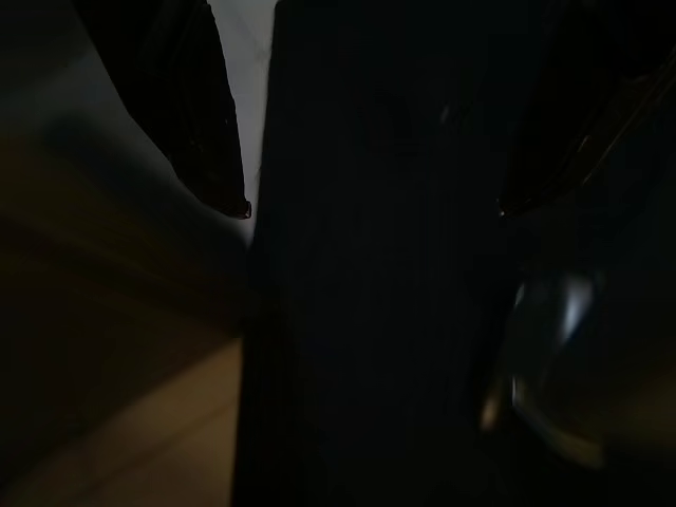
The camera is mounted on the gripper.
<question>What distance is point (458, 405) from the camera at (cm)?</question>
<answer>Around 55.7 cm.</answer>
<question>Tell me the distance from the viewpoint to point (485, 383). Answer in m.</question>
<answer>Roughly 0.552 m.</answer>
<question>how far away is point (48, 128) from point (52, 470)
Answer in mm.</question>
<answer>Straight line: 674 mm.</answer>
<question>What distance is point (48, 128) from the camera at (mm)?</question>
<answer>Its depth is about 804 mm.</answer>
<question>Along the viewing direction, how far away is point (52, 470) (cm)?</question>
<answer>Its depth is about 82.2 cm.</answer>
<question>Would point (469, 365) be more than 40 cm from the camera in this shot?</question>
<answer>Yes.</answer>
